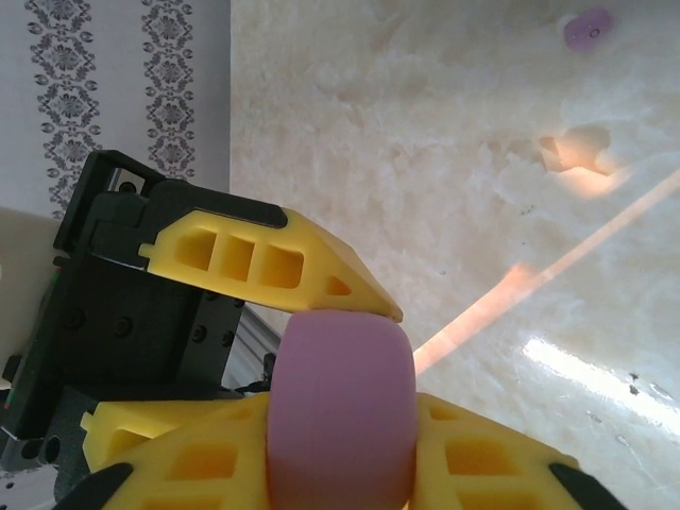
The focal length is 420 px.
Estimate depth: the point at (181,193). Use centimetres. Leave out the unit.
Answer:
11.1
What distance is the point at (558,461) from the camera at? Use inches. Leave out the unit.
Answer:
2.5
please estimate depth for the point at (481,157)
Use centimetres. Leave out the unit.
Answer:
28.8
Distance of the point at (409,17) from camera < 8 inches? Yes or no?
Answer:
No
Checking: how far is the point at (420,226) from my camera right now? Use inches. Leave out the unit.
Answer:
13.5
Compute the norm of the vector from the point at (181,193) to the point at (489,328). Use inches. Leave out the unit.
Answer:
9.8
